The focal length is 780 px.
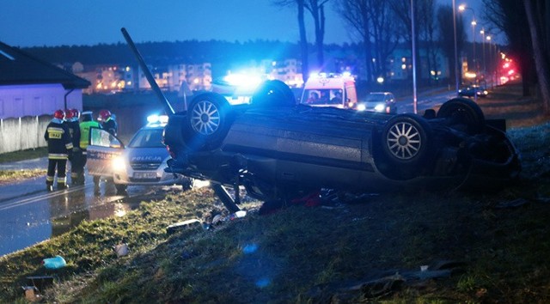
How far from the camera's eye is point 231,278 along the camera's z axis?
689cm

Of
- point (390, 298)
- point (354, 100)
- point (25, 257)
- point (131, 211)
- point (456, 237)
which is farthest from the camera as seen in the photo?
point (354, 100)

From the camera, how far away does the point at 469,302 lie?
5.08 metres

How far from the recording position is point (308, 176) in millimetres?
8875

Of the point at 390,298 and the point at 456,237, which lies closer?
the point at 390,298

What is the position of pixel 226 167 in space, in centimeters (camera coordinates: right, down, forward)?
(-59, 19, 949)

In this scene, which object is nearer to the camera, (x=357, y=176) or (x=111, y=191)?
(x=357, y=176)

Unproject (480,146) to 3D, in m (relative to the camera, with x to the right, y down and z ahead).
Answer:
(2.24, -0.06, 8.53)

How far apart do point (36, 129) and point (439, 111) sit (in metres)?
26.2

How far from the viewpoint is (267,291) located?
253 inches

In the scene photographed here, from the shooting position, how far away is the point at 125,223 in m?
12.1

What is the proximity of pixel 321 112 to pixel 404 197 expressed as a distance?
5.58ft

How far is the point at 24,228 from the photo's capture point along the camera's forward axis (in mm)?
13164

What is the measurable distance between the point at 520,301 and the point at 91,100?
6489cm

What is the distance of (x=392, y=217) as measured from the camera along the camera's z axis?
7.77m

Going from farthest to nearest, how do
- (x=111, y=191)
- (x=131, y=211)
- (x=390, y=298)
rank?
(x=111, y=191) > (x=131, y=211) > (x=390, y=298)

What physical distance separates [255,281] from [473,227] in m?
1.98

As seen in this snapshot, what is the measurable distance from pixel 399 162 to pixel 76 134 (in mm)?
12189

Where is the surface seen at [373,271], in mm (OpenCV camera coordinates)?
(794, 967, 6324)

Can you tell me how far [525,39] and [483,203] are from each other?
135 ft

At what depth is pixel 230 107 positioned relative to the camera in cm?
959

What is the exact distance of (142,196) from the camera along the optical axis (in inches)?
674

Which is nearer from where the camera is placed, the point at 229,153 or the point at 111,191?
the point at 229,153
